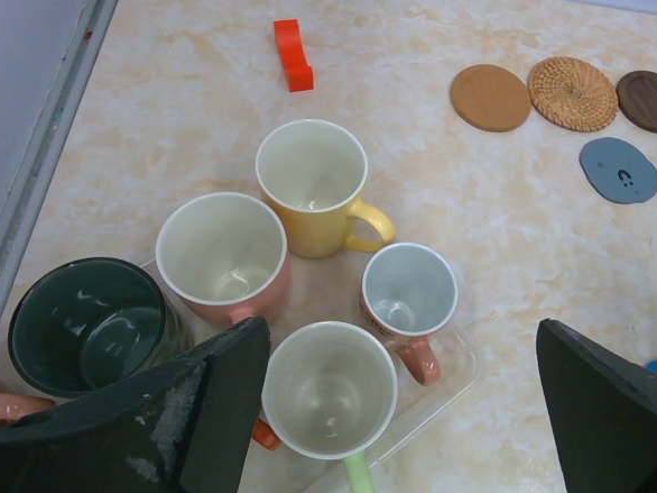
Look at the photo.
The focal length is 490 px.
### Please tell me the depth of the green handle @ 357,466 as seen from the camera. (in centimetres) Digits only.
28.6

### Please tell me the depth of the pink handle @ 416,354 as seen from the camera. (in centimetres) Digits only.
34.2

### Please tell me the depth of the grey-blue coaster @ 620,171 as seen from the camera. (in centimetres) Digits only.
51.8

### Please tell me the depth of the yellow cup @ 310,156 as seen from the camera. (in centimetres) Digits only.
38.9

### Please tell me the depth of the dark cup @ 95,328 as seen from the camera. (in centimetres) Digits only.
36.3

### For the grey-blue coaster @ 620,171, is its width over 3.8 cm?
Yes.

